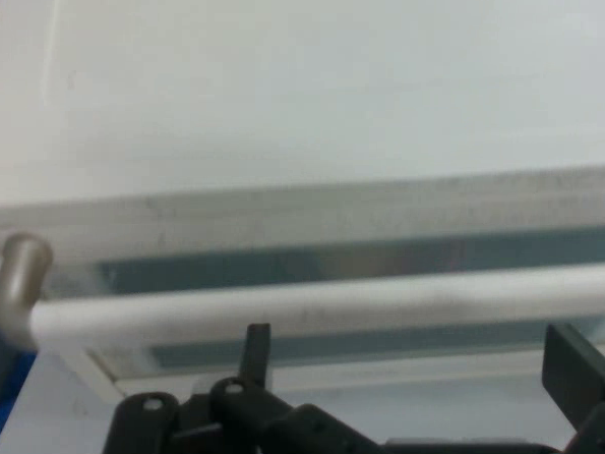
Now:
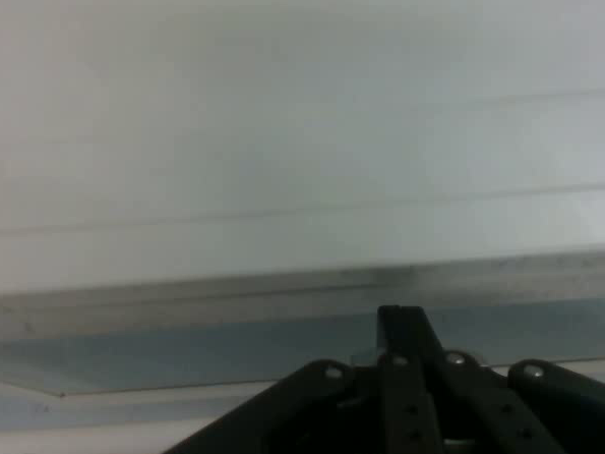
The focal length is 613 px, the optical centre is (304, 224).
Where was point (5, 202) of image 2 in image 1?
[153, 139]
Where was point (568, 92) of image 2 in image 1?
[542, 75]
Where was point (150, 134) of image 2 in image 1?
[255, 98]
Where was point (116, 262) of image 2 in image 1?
[236, 175]
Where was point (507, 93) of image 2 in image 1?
[502, 75]
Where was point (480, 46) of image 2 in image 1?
[481, 47]
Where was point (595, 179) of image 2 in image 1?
[564, 126]
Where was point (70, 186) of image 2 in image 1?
[200, 130]
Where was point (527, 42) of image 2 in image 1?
[512, 45]
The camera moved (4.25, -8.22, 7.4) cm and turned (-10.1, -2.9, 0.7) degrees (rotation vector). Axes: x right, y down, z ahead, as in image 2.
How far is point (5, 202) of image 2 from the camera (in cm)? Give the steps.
In image 1: (153, 139)
Lens distortion: small
Corrected for the turn = (153, 139) rotated by (10.1, 2.9, -0.7) degrees = (178, 28)
Disparity in y = 28 - 202 = -174 px
Pixels from centre = 28 - 224 = -196 px
Depth = (focal length * move down - pixels from centre * move ahead) / disparity = (613 * (-8.22) - (-196) * 7.4) / (-174) = (-5038.86 - (-1450.4)) / (-174) = -3588.46 / (-174) = 20.6 cm
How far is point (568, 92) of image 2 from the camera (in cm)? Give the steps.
In image 1: (542, 75)
Lens distortion: small
Corrected for the turn = (542, 75) rotated by (10.1, 2.9, -0.7) degrees = (592, -54)
Disparity in y = -54 - 92 = -146 px
Pixels from centre = -54 - 224 = -278 px
Depth = (focal length * move down - pixels from centre * move ahead) / disparity = (613 * (-8.22) - (-278) * 7.4) / (-146) = (-5038.86 - (-2057.2)) / (-146) = -2981.66 / (-146) = 20.4 cm
